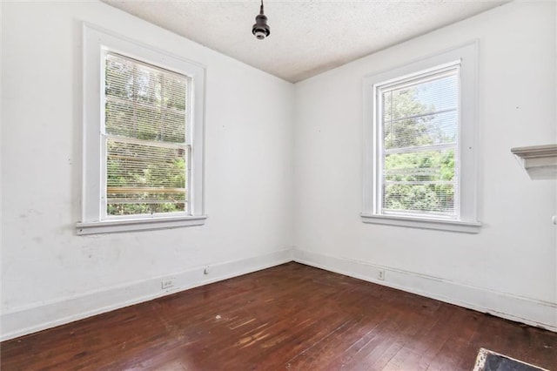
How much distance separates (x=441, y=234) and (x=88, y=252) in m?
3.48

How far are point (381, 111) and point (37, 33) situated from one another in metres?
3.52

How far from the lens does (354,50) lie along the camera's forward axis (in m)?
3.35

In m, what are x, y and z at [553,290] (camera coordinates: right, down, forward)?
(2.30, 0.87, 2.24)

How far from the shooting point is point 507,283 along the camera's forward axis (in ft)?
8.02

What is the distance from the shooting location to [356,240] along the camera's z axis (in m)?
3.58

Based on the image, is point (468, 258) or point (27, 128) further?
point (468, 258)

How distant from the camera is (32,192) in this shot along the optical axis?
86.0 inches

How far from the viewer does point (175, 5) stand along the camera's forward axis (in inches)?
99.3

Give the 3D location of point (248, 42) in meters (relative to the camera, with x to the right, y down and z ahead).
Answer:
(-0.35, -1.69, 3.17)

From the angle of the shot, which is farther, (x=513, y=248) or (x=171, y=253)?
(x=171, y=253)

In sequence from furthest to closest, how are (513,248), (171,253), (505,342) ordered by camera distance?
1. (171,253)
2. (513,248)
3. (505,342)

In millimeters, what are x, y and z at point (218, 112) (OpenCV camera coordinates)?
(-764, -932, 3439)

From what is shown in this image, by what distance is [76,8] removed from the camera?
2.36m

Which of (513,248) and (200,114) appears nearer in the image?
(513,248)

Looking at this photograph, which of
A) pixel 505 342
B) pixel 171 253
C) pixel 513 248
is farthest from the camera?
pixel 171 253

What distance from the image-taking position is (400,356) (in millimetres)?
1888

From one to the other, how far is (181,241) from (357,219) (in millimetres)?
2230

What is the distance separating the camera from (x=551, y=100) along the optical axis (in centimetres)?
226

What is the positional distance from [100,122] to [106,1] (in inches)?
44.0

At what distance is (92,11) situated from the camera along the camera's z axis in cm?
245

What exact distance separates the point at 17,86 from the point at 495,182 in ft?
13.7

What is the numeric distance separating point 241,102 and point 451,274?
3.22m
